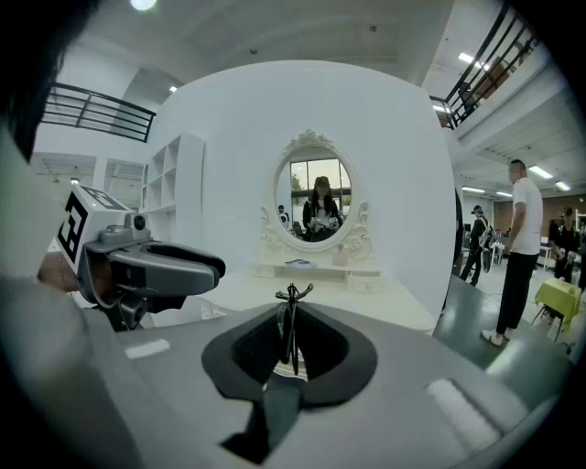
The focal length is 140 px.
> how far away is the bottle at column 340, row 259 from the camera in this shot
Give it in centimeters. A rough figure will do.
approximately 65 cm
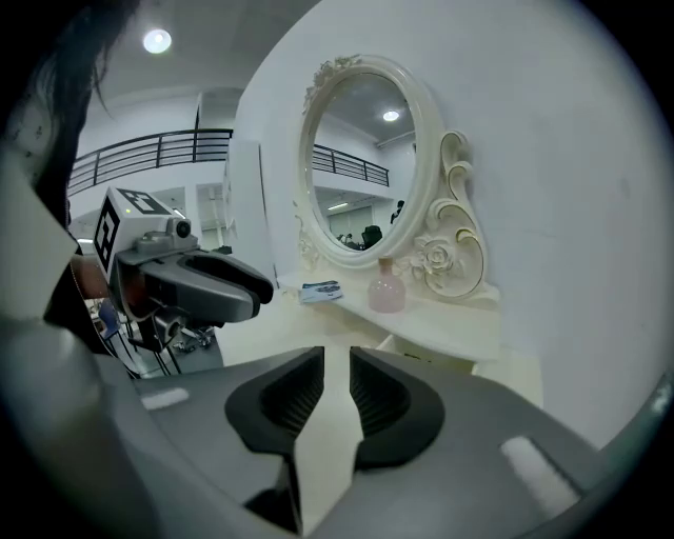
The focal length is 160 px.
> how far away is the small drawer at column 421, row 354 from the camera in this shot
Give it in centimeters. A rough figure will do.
approximately 21 cm
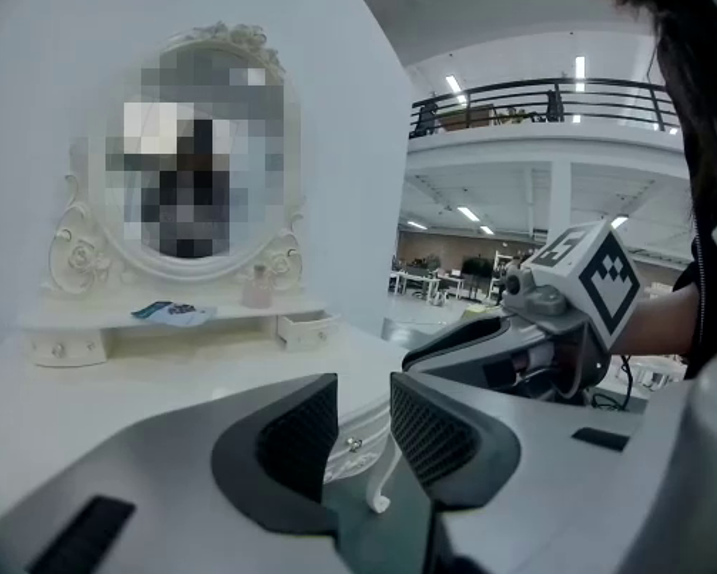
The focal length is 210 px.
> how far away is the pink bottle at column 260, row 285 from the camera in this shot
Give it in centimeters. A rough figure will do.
approximately 52 cm
